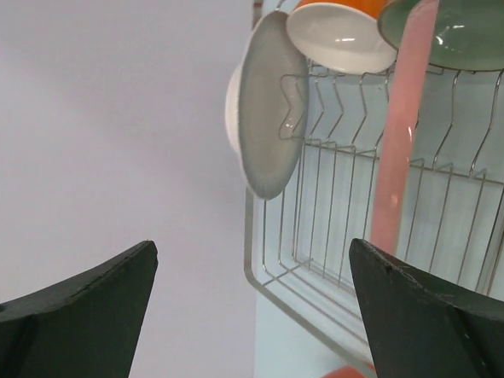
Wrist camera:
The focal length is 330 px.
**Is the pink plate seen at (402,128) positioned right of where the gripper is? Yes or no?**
yes

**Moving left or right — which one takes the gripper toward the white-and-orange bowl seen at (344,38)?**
right

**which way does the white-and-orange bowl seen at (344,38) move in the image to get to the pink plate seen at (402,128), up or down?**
down

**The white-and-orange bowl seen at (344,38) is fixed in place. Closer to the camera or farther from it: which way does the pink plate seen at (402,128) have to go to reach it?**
farther

